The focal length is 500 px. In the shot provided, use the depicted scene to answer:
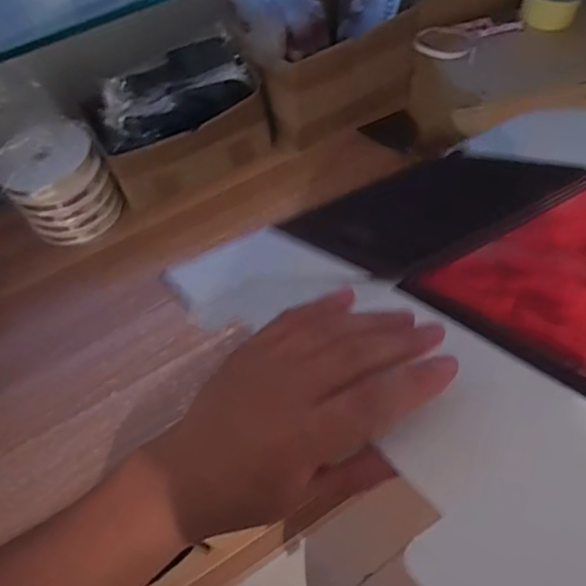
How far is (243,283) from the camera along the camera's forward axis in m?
0.40

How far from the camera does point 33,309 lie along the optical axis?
70.3cm

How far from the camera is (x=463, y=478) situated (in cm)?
19.5

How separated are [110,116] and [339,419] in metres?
0.68

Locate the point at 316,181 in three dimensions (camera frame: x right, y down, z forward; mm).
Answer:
(41, -197, 879)

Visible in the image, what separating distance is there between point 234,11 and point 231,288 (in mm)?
527

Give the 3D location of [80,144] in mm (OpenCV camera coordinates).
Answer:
(-309, -216, 727)

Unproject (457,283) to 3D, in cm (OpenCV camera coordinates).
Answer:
(10.2, -0.6, 31.0)

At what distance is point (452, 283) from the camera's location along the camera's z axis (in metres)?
0.31

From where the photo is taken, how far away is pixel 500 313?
0.907 feet

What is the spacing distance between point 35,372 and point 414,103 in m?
0.73

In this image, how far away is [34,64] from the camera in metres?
0.66

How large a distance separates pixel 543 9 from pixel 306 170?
441 millimetres

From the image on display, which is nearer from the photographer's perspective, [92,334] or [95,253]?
[92,334]

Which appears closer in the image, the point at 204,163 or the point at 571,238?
the point at 571,238

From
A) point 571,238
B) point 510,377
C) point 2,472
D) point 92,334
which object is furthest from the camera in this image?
point 92,334

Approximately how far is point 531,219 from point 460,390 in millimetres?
200

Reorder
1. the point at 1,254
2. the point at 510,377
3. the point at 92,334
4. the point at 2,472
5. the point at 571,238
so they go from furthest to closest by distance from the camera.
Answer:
the point at 1,254, the point at 92,334, the point at 2,472, the point at 571,238, the point at 510,377

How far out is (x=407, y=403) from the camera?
21.2 cm

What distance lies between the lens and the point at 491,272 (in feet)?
1.03

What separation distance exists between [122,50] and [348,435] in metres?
0.84

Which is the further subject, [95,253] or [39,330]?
[95,253]

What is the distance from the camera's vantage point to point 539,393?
216mm
